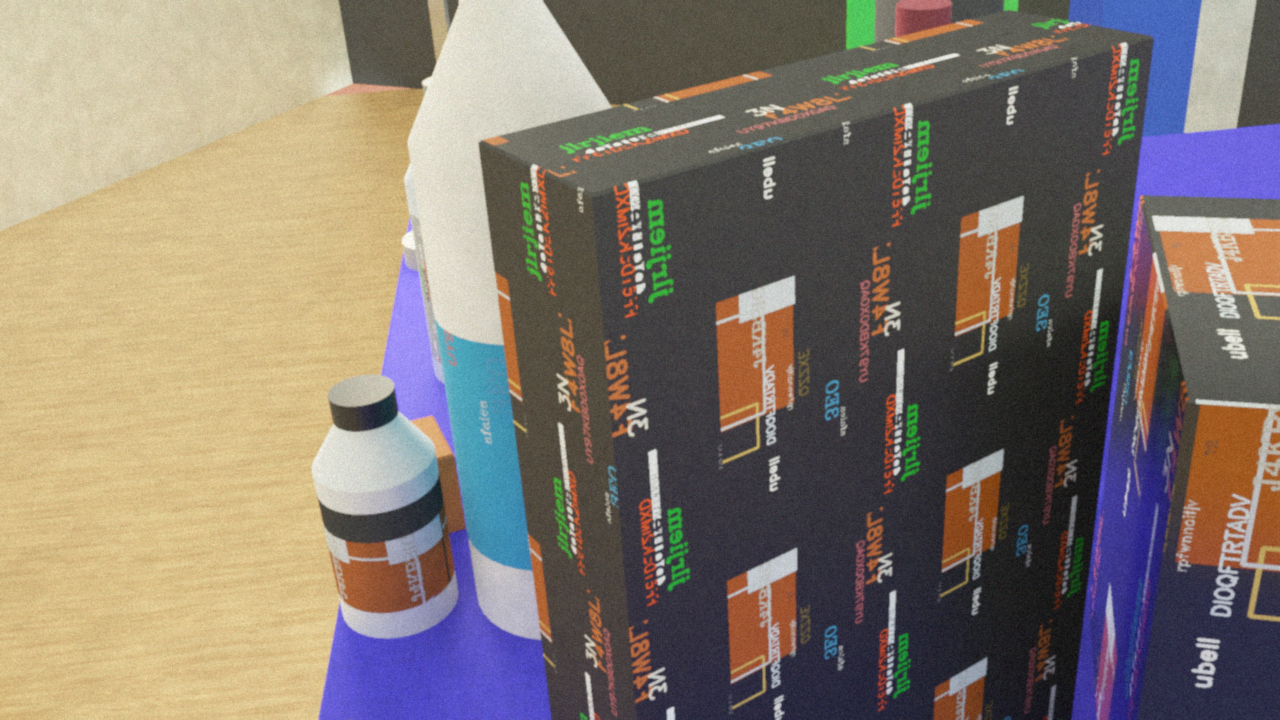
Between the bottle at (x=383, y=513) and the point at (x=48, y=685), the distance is 171.2 cm.
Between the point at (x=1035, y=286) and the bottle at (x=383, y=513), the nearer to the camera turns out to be the point at (x=1035, y=286).
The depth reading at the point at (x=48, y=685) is 200.3 cm.
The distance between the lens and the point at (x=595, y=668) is 36.9 cm.
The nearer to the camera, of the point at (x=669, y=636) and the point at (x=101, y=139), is the point at (x=669, y=636).
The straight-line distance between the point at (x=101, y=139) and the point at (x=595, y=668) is 431.2 cm.
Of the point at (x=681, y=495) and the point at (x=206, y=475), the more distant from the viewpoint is the point at (x=206, y=475).
